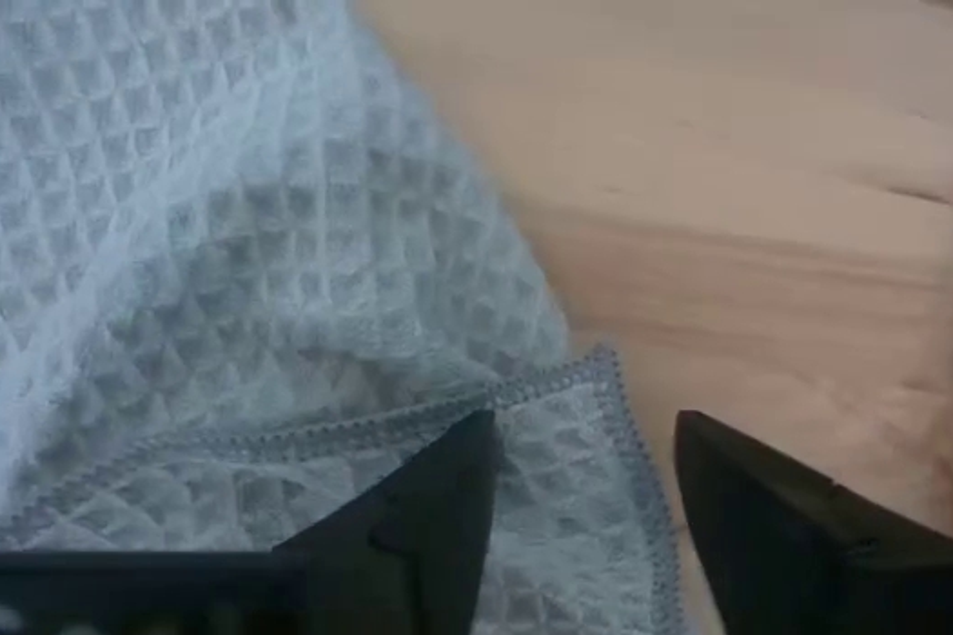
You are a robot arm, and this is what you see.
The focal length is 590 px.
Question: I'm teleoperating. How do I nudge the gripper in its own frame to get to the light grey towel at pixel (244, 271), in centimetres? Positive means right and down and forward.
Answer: (-6.2, -2.8, 0.7)

